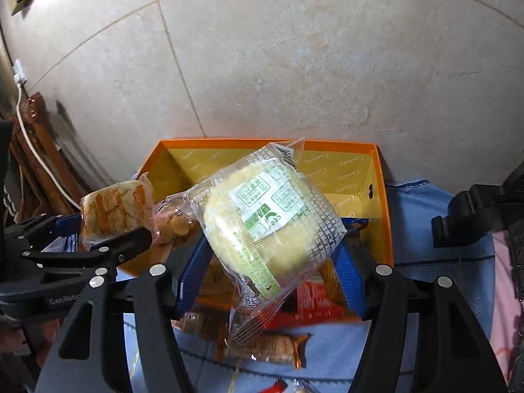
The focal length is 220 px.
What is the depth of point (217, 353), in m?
0.203
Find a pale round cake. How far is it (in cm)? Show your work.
Location: (270, 230)
Edges: (218, 260), (330, 203)
Size in the image = √((330 - 218)² + (260 - 203)²) = 126 px
Actual size ≈ 5.7 cm
Distance from the camera = focal length × actual size / size in the image = 220 × 5.7 / 126 = 10.0 cm
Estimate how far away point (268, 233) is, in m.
0.090
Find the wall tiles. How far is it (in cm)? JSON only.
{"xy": [307, 49], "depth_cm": 20.2}
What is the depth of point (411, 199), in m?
0.316
